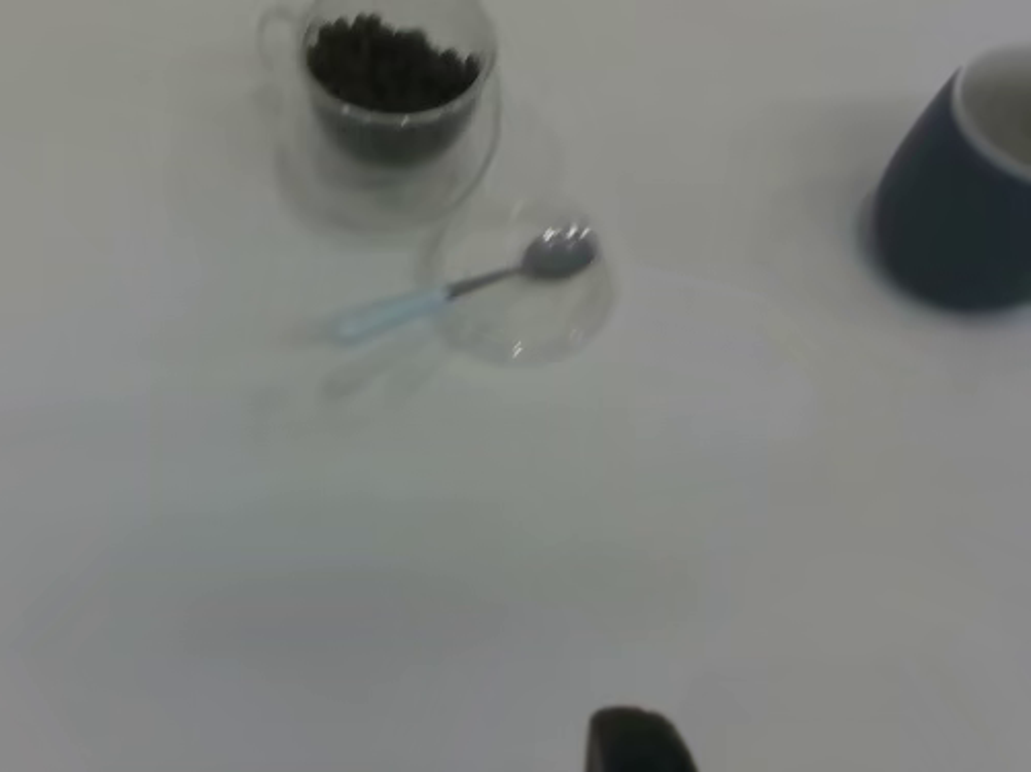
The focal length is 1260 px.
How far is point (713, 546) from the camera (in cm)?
53.1
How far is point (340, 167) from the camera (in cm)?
60.3
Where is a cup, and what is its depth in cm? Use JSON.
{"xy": [951, 217], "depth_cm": 52.9}
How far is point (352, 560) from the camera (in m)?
0.524
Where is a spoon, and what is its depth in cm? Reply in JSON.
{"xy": [562, 252], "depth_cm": 59.0}
